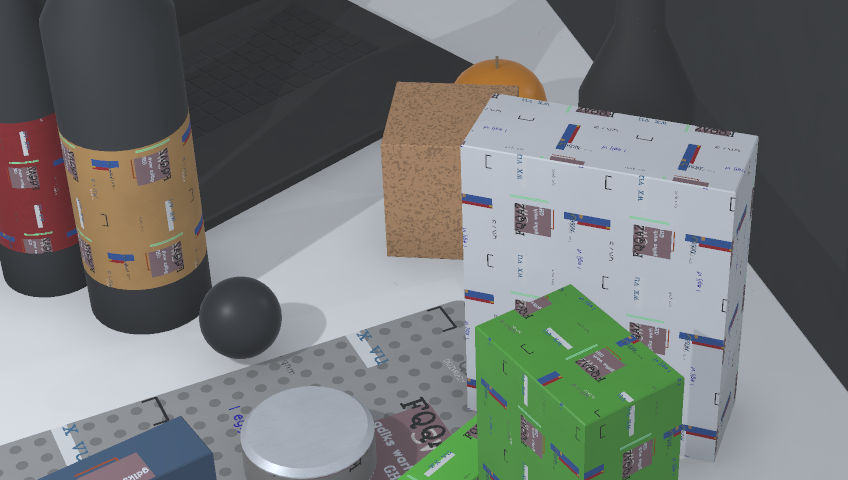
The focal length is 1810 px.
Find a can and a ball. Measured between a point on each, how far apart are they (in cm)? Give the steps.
Can: pixel (309, 437), depth ≈ 113.0 cm
Ball: pixel (240, 317), depth ≈ 121.2 cm
Offset across the image ≈ 8.8 cm
Depth offset = 121.2 - 113.0 = 8.2 cm
Total distance = √(offset across the image² + depth offset²) = √(8.8² + 8.2²) = 12.0 cm
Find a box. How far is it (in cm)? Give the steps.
Position in the image: (615, 236)
Edge pixels: (463, 255), (743, 300)
Span in the image = √((743 - 463)² + (300 - 255)²) = 284 px
Actual span ≈ 17.6 cm
Distance = focal length × actual span / span in the image = 1810 × 17.6 / 284 = 112.2 cm
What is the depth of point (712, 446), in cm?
114.0
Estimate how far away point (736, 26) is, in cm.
154.4
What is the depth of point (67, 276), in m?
1.307
